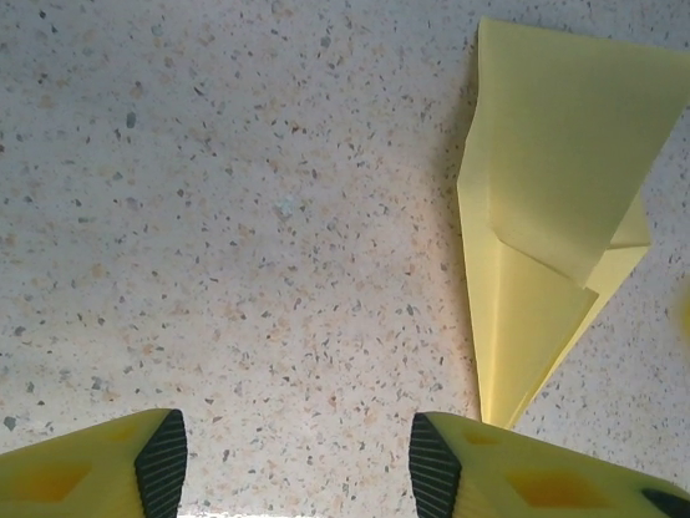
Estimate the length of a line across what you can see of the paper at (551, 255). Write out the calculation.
Real span ≈ 17.0 cm
Endpoints: (525, 408), (589, 37)
Span in the image = √((589 − 525)² + (408 − 37)²) = 376 px
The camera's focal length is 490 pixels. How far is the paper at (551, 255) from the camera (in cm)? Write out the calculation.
Distance from the camera = focal length × real span ÷ span in the image = 490 × 17.0 ÷ 376 = 22.2 cm
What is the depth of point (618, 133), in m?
0.20
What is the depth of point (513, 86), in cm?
22.6
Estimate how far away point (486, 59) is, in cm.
22.9
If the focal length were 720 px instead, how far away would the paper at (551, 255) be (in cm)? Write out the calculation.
Distance from the camera = focal length × real span ÷ span in the image = 720 × 17.0 ÷ 376 = 32.6 cm
